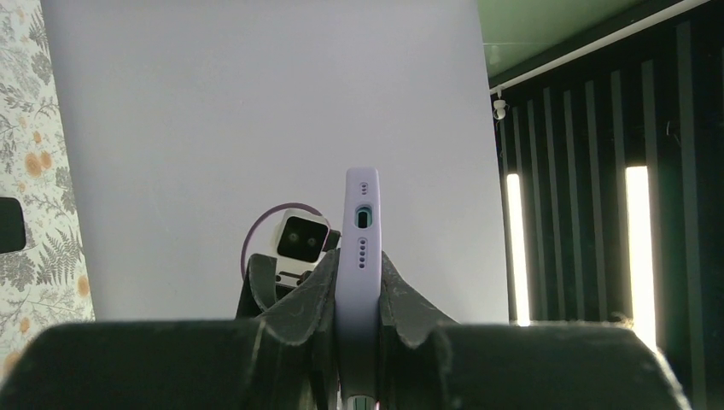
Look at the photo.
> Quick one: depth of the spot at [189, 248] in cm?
The estimated depth of the spot at [189, 248] from the camera is 78.1 centimeters.
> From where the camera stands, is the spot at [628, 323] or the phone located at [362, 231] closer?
From the camera's viewpoint, the closer of the spot at [628, 323] and the phone located at [362, 231] is the phone located at [362, 231].
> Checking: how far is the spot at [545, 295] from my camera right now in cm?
The spot at [545, 295] lies at roughly 251.1 centimeters from the camera.
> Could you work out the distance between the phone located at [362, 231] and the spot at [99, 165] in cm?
The Euclidean distance from the phone located at [362, 231] to the spot at [99, 165] measures 82.2 centimeters.
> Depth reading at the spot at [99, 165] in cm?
The range from the camera to the spot at [99, 165] is 73.3 centimeters.
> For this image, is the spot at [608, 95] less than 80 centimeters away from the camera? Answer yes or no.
no
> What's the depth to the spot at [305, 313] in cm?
Relative to the camera, the spot at [305, 313] sits at a depth of 8.0 centimeters.
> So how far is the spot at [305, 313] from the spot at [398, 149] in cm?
The segment joining the spot at [305, 313] and the spot at [398, 149] has a length of 82.5 centimeters.
